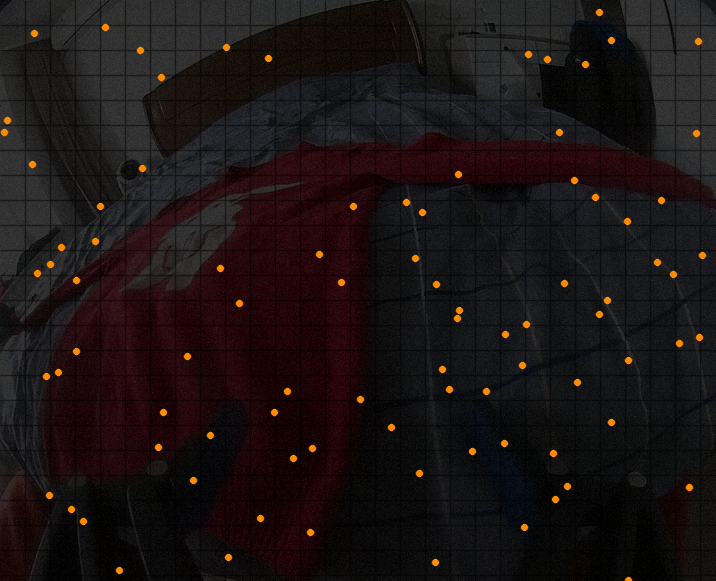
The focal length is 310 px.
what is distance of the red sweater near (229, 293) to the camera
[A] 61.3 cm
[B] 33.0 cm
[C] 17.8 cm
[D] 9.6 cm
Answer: C
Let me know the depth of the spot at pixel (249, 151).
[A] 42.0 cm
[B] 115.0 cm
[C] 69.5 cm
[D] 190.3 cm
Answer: C
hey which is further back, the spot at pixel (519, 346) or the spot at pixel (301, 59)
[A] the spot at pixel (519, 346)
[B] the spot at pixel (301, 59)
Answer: B
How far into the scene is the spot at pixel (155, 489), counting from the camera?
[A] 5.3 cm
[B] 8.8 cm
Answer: A
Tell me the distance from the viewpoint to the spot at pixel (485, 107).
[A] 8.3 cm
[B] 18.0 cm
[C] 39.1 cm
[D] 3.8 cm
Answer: C
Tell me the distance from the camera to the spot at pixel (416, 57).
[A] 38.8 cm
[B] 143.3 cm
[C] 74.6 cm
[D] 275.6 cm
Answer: B
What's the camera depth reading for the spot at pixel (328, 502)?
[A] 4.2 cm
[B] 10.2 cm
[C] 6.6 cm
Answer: B
